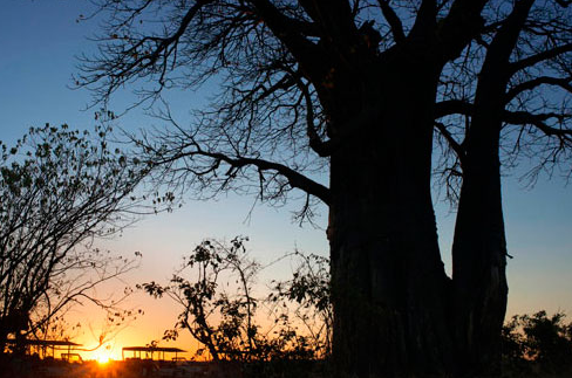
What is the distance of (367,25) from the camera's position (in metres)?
9.97

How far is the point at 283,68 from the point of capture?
9.80m

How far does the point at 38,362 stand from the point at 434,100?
253 inches

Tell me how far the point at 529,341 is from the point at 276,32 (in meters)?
5.99

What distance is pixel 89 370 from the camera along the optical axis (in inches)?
331

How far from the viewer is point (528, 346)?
9.95m

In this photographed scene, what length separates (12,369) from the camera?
673cm

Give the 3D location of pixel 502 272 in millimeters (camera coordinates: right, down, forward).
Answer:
(2806, 1081, 8526)

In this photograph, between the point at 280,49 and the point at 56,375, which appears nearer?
the point at 56,375

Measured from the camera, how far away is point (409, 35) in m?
9.36

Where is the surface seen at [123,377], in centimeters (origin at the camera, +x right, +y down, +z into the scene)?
(-226, 263, 894)

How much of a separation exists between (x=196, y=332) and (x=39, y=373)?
2042 millimetres

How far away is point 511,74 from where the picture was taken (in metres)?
8.96

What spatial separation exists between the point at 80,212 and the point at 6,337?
1.55 m

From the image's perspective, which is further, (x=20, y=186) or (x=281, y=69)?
(x=281, y=69)

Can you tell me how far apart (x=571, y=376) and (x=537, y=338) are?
2.10 m

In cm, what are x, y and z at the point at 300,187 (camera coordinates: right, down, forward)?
(22, -2, 962)

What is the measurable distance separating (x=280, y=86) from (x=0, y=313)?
5.99 m

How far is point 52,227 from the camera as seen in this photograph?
22.9 feet

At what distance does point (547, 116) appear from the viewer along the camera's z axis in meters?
10.4
